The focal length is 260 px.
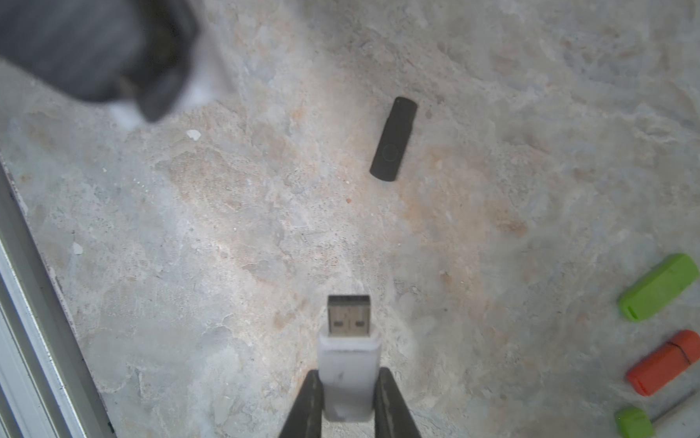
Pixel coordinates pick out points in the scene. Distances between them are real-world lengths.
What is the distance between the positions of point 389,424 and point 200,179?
18.6 centimetres

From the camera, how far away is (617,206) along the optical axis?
0.199 m

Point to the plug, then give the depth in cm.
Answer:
(350, 317), 8.4 cm

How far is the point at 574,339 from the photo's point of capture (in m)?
0.195

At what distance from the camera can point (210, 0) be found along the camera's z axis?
19.4 cm

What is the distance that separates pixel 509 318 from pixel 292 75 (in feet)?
0.753

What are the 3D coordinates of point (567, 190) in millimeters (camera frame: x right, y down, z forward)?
(161, -19, 198)

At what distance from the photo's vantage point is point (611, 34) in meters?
0.202

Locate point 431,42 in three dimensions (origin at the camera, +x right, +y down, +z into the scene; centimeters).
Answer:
(6.0, -12.0, 19.9)

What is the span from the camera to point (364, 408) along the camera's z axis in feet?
0.286

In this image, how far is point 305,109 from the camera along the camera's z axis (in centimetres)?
19.4

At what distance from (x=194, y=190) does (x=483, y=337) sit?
23.3 centimetres

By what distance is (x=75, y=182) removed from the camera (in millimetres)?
186

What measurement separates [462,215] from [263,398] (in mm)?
190

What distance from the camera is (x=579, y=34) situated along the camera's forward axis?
0.662 feet
